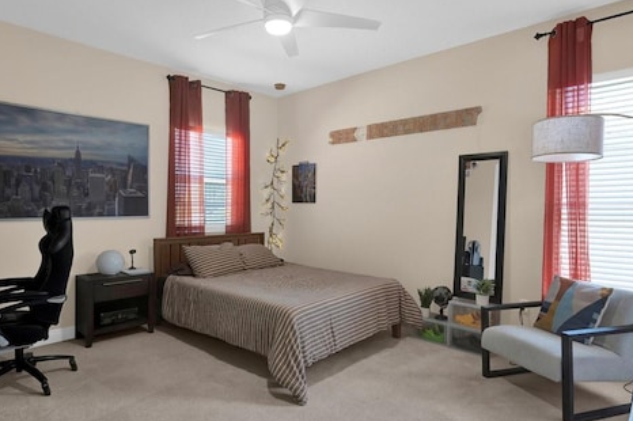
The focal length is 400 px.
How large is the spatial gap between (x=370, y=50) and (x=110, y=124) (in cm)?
282

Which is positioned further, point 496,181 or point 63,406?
point 496,181

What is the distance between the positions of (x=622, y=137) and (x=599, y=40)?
2.70 ft

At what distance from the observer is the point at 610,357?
8.64 feet

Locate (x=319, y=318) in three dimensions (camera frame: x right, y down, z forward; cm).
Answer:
(2, 83, 304)

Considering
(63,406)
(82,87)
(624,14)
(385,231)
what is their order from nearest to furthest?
(63,406)
(624,14)
(82,87)
(385,231)

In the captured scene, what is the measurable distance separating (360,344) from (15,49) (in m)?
4.19

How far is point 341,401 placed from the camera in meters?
2.74

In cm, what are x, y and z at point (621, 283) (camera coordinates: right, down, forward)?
(242, 58, 327)

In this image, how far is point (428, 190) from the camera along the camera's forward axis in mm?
4370

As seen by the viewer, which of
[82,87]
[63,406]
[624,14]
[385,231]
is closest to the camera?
[63,406]

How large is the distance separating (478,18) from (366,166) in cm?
195

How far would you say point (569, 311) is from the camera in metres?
3.01

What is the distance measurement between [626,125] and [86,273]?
16.5 feet

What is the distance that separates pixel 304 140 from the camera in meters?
5.59

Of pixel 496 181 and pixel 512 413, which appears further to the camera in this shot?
pixel 496 181

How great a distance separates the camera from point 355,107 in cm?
501

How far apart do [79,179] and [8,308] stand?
1625 millimetres

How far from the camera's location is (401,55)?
436cm

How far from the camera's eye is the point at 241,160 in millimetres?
5302

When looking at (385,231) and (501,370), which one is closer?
(501,370)

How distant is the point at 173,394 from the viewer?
9.09 ft

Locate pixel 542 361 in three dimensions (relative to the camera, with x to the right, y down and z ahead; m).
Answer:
(1.49, 1.01, 2.68)
